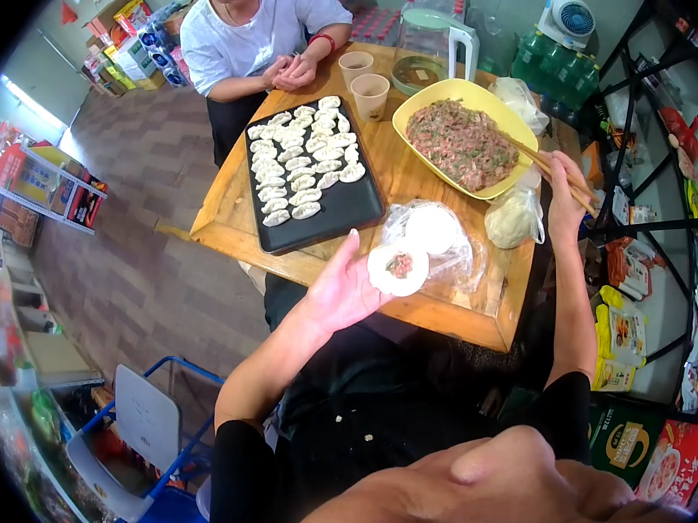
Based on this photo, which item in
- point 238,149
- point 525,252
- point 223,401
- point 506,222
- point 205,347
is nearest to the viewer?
point 223,401

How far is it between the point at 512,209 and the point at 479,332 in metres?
0.214

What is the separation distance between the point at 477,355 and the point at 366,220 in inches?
31.80

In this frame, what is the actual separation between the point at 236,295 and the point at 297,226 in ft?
2.706

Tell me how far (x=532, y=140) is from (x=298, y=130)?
1.515ft

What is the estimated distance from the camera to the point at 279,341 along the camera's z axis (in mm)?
326

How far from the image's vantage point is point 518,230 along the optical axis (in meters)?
0.381

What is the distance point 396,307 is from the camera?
434mm

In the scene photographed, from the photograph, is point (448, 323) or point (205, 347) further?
point (205, 347)

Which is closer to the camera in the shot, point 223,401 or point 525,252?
point 223,401

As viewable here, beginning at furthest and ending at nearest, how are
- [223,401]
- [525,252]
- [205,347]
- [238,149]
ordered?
[205,347], [238,149], [525,252], [223,401]

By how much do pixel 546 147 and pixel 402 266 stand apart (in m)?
0.989

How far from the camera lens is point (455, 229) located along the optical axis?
40.9 centimetres

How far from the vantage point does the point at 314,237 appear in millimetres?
462

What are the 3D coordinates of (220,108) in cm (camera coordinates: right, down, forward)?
(-37.4, -44.0, 61.6)

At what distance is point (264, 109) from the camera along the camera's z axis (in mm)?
550

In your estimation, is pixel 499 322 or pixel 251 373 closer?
pixel 251 373

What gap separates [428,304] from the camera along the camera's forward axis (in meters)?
0.427

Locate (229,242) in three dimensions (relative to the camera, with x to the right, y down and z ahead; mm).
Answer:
(-233, -37, 482)

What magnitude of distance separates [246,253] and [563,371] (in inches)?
23.31

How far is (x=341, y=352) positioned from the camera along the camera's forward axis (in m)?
0.447

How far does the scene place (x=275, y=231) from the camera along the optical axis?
18.37 inches

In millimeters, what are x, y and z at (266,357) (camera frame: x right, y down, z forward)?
(-111, 127, 328)
